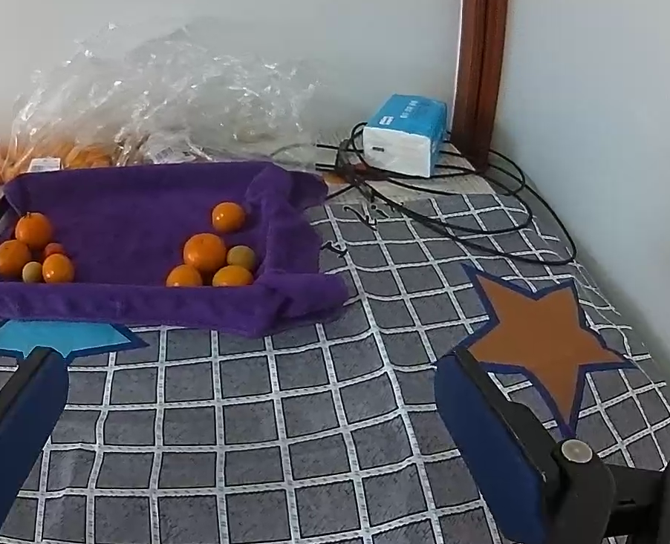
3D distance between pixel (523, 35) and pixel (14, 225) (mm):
702
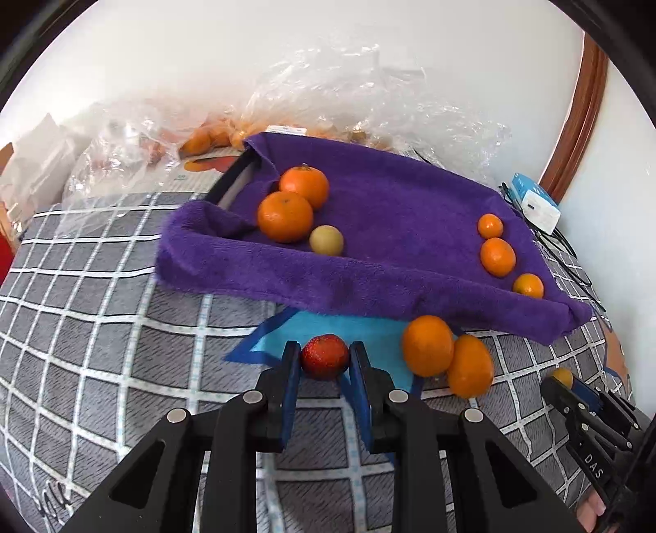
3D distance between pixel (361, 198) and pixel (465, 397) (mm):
202
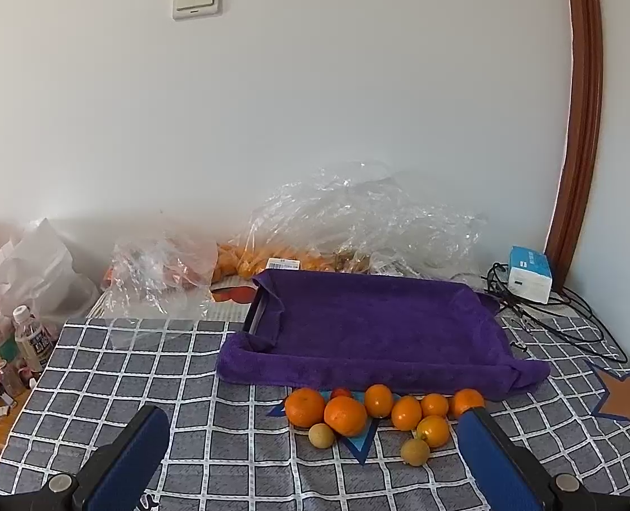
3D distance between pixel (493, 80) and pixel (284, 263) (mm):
553
